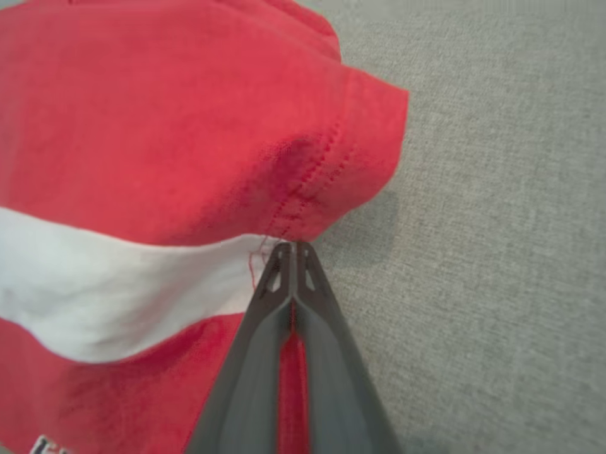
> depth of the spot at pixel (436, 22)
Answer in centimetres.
18.9
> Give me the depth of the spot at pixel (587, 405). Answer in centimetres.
8.7
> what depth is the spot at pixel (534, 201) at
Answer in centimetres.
11.7
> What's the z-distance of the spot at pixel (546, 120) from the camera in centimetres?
13.4
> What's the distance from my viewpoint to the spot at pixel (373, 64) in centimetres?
17.6
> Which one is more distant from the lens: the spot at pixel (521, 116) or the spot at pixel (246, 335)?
spot at pixel (521, 116)
